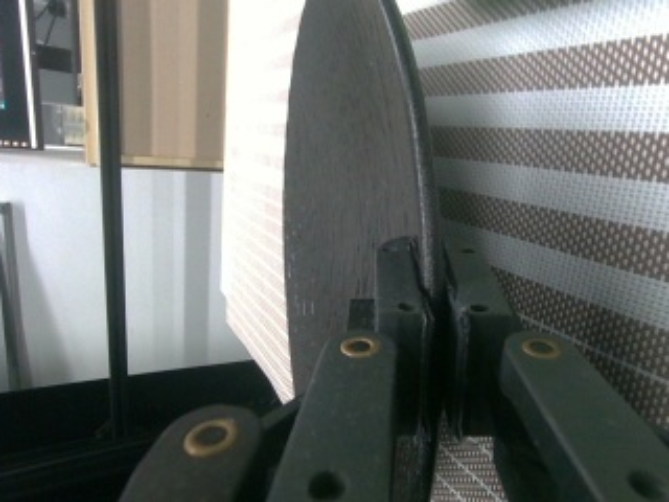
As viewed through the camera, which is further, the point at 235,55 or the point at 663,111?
the point at 235,55

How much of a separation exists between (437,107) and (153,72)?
1.390 metres

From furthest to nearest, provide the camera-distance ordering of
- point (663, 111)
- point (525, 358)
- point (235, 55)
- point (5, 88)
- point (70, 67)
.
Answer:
point (70, 67) → point (5, 88) → point (235, 55) → point (663, 111) → point (525, 358)

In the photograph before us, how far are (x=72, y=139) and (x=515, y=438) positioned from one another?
1.490m

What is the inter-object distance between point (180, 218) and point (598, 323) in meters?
1.434

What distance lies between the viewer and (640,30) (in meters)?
0.103

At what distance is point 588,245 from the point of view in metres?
0.117

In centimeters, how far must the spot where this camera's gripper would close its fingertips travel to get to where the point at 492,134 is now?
6.6

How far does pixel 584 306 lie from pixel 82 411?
1365 millimetres

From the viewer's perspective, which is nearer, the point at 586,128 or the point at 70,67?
the point at 586,128

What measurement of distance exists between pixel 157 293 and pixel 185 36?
772 millimetres

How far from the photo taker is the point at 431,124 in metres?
0.175

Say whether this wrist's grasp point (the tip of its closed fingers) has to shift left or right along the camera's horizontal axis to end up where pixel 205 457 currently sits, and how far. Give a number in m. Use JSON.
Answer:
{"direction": "left", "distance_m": 0.036}

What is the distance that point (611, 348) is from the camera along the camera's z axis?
112 millimetres

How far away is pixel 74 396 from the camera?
1.215 meters

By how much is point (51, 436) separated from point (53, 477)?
23.7 centimetres

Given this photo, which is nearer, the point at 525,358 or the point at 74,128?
the point at 525,358

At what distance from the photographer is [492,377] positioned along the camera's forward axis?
0.074 m

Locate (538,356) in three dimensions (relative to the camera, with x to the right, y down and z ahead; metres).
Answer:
(0.031, 0.016, 0.065)

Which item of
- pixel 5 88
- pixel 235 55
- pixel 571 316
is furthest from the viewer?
pixel 5 88

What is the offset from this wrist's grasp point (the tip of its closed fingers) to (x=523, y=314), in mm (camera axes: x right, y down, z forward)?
(39, 13, 26)

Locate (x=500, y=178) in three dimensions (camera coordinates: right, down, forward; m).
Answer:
(0.055, -0.024, 0.144)

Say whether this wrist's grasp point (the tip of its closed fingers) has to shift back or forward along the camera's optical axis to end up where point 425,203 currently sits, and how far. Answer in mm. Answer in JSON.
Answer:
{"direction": "back", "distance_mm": 29}

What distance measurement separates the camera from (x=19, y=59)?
155.0 centimetres

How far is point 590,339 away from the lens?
117 millimetres

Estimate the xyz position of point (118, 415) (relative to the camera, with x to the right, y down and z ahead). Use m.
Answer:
(-0.529, 0.405, 1.170)

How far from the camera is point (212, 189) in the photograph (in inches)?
57.79
